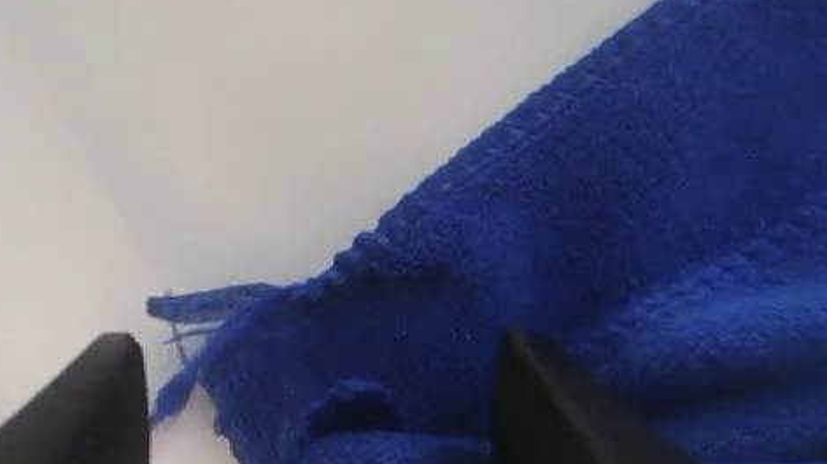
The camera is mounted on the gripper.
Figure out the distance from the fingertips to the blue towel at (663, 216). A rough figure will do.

63 mm

